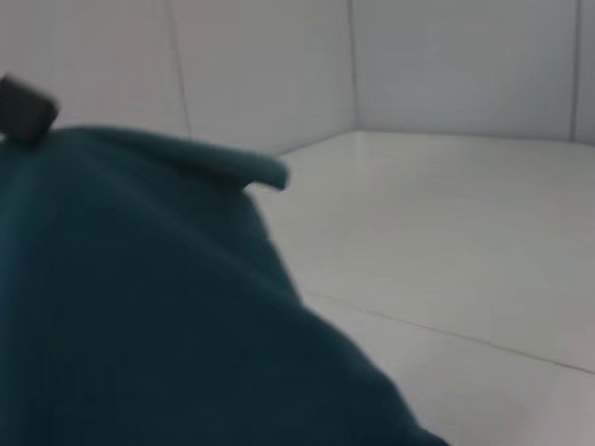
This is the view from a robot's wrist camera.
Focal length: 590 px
1. The point at (324, 247) and the point at (402, 67): which is further from the camera?
A. the point at (324, 247) B. the point at (402, 67)
B. the point at (402, 67)
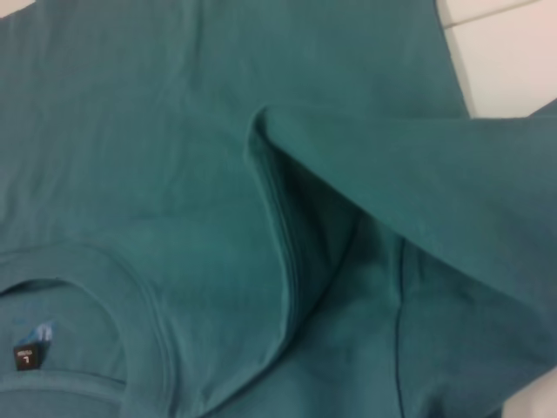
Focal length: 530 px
2. The point at (365, 82) and the point at (156, 143): which is further from the camera?
A. the point at (365, 82) B. the point at (156, 143)
B. the point at (156, 143)
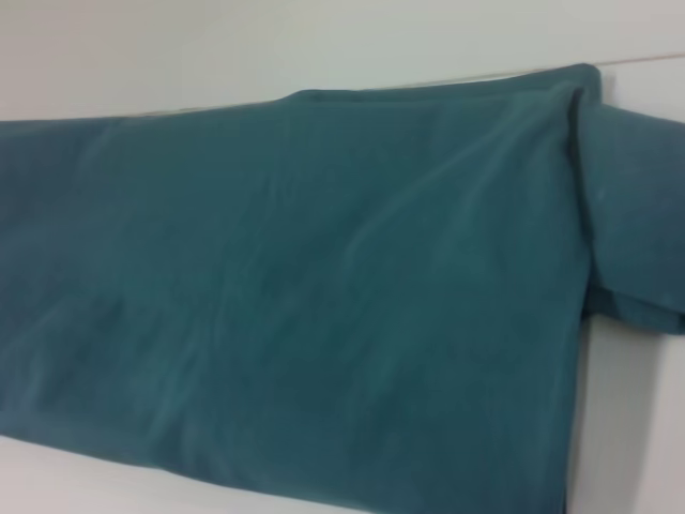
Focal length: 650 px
3. The point at (285, 166) and the shirt at (322, 299): which is further from the camera?
A. the shirt at (322, 299) B. the point at (285, 166)
B. the point at (285, 166)
